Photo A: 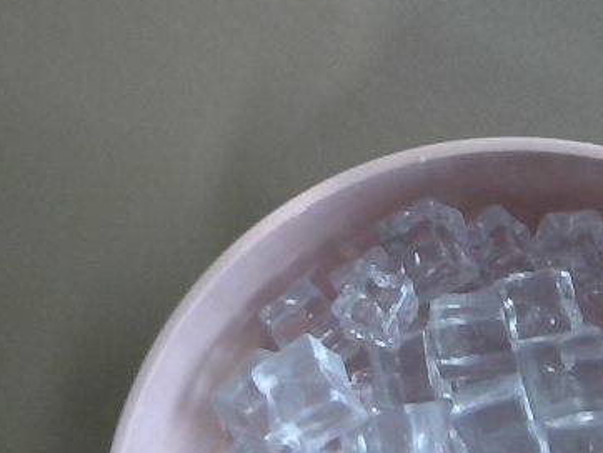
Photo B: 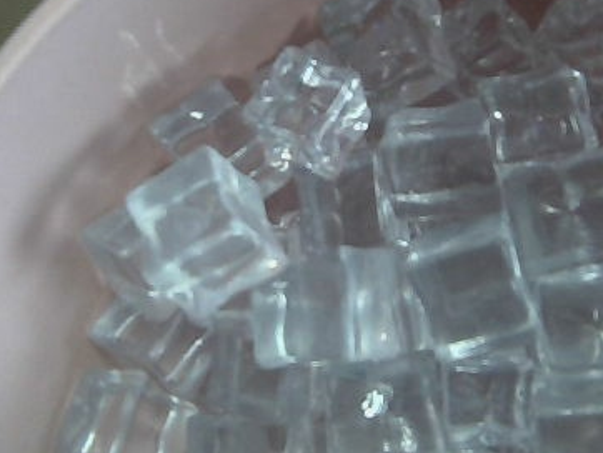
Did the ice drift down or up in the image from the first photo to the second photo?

up

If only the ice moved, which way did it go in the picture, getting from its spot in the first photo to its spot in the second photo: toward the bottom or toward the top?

toward the top

